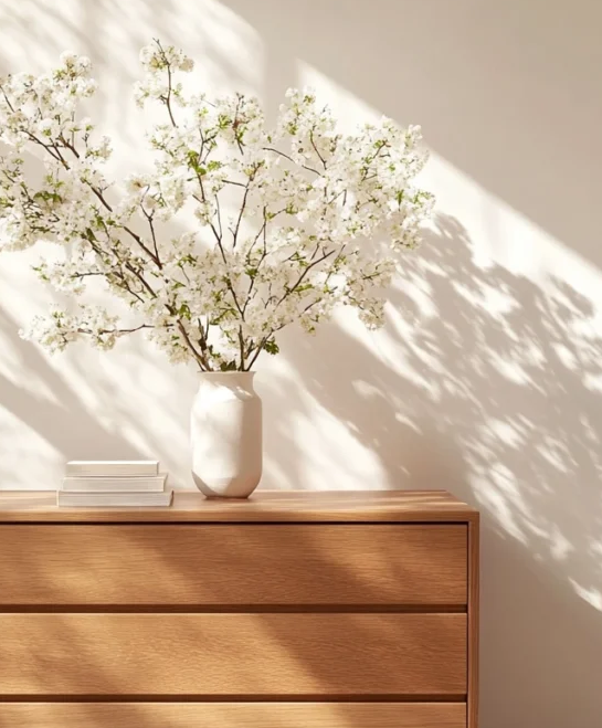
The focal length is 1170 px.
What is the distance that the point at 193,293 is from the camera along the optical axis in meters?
2.50

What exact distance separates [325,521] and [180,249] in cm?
66

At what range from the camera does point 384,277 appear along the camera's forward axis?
2.62 meters

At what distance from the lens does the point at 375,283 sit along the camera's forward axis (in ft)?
8.86

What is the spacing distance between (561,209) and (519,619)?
1025 mm

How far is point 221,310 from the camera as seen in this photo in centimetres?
253

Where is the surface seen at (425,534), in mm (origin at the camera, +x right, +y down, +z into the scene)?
(260, 355, 2446)

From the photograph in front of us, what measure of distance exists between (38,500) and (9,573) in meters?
0.22

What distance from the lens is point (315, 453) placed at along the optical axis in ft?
9.54

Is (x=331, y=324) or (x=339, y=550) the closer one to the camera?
(x=339, y=550)

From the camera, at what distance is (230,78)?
2.89 metres

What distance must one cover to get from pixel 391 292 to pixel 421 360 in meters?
0.19

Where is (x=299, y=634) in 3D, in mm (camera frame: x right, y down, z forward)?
(-2, 562, 2425)

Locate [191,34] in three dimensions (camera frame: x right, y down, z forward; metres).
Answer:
(-0.27, -0.81, 2.89)

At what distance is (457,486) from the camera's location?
2934 millimetres

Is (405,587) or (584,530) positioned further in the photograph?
(584,530)

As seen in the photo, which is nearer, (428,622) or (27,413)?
(428,622)

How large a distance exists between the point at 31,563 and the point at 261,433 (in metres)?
0.58

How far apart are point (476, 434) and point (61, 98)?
4.21ft

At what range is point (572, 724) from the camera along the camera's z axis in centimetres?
293

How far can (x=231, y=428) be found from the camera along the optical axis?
2.58 metres
